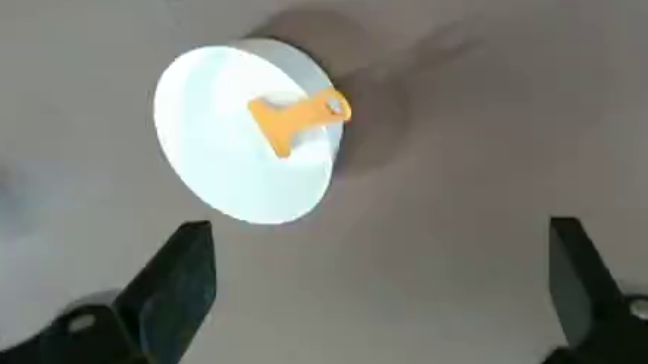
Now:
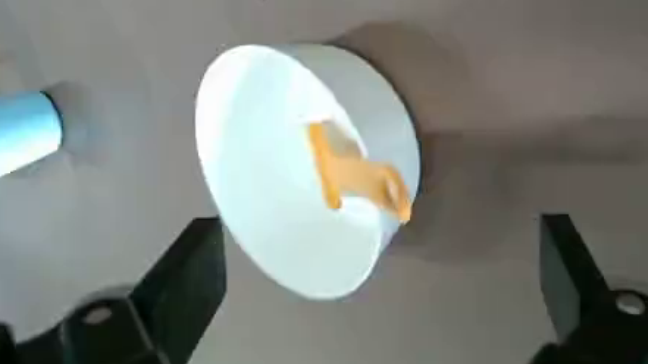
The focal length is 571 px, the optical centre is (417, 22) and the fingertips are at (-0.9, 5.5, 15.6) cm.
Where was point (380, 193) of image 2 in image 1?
[324, 112]
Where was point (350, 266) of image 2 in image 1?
[308, 189]
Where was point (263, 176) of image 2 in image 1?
[222, 155]
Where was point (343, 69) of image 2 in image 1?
[270, 47]
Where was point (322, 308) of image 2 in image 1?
[289, 236]
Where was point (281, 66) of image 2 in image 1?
[220, 59]
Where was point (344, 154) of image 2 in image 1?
[285, 108]
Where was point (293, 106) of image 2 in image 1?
[233, 93]
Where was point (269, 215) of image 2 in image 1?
[234, 180]
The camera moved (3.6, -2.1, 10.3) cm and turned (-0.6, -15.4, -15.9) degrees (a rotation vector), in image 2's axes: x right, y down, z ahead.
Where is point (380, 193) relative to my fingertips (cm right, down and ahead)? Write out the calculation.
Match in image 1: (324, 112)
Lens distortion: small
Corrected for the turn = (324, 112) rotated by (0.6, 15.4, 15.9) degrees = (457, 97)
Shift in y = 97 - 193 = -96 px
Pixels from centre = 97 - 22 = 75 px
Depth = (focal length * move down - pixels from centre * move ahead) / shift = (571 * (-2.1) - 75 * 10.3) / (-96) = (-1199.1 - 772.5) / (-96) = -1971.6 / (-96) = 20.5 cm
Right of the camera = (x - centre x) * depth / focal length = (380 - 417) * 20.5 / 571 = -1.3 cm
Down from the camera = (y - centre y) * depth / focal length = (193 - 22) * 20.5 / 571 = 6.1 cm
Offset = (right, down, depth) - fingertips = (-1.3, 6.1, 20.5) - (-0.9, 5.5, 15.6) = (-0.4, 0.6, 4.9) cm
Between the fingers? no
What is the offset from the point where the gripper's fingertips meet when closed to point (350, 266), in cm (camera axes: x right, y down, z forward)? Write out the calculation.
Match in image 1: (308, 189)
Lens distortion: small
Corrected for the turn = (308, 189) rotated by (0.6, 15.4, 15.9) degrees = (421, 164)
Shift in y = 164 - 266 = -102 px
Pixels from centre = 164 - 22 = 142 px
Depth = (focal length * move down - pixels from centre * move ahead) / shift = (571 * (-2.1) - 142 * 10.3) / (-102) = (-1199.1 - 1462.6) / (-102) = -2661.7 / (-102) = 26.1 cm
Right of the camera = (x - centre x) * depth / focal length = (350 - 417) * 26.1 / 571 = -3.1 cm
Down from the camera = (y - centre y) * depth / focal length = (266 - 22) * 26.1 / 571 = 11.2 cm
Offset = (right, down, depth) - fingertips = (-3.1, 11.2, 26.1) - (-0.9, 5.5, 15.6) = (-2.2, 5.7, 10.5) cm
Between the fingers? no
